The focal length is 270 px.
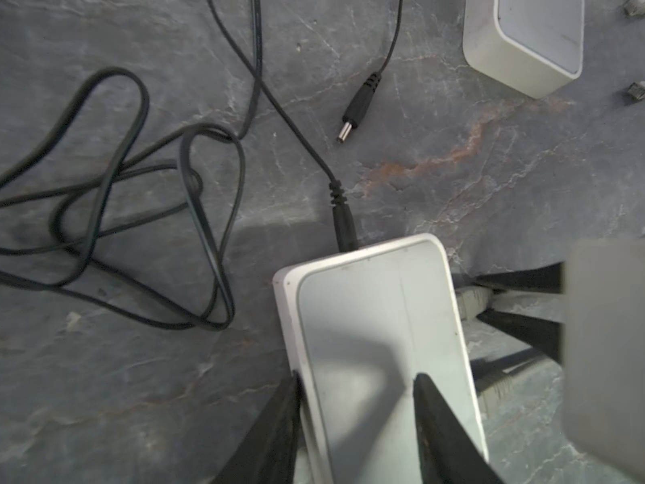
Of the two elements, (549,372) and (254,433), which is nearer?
(254,433)

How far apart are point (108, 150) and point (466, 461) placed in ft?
0.455

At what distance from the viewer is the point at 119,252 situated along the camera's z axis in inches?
4.07

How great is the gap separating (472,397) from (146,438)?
12.5 cm

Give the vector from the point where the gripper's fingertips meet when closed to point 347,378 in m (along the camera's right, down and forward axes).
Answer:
(0.000, -0.006, -0.001)

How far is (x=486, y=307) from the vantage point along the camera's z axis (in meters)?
0.129

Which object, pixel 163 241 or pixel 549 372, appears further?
pixel 549 372

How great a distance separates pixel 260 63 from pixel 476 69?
0.122 meters

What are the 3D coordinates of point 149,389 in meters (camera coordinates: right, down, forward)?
(-0.060, 0.048, 0.104)

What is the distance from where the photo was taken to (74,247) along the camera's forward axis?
3.94 inches

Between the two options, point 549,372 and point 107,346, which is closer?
point 107,346

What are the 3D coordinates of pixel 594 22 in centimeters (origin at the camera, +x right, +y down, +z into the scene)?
(20.6, -15.5, 18.2)

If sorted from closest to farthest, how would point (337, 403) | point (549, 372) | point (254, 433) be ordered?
point (254, 433), point (337, 403), point (549, 372)

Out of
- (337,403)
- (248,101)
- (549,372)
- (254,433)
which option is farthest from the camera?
(549,372)

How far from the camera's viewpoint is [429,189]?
13.7 cm

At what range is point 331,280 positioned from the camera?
0.095 meters

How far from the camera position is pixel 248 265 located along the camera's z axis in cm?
11.4

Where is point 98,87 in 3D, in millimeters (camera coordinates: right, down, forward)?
(-78, -51, 104)

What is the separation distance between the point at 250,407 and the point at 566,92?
25.9 centimetres

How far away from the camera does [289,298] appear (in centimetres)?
9.0

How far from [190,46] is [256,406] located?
13.5 cm

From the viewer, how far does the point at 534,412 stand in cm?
14.8

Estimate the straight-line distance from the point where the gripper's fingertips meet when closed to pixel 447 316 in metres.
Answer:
0.050

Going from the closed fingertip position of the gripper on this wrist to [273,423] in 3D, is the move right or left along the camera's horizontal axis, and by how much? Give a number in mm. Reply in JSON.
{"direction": "left", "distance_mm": 22}

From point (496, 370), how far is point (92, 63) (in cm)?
21.6

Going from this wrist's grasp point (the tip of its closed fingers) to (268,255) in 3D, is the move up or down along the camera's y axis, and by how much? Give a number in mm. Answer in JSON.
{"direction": "up", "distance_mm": 44}

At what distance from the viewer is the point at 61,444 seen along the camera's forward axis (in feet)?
0.320
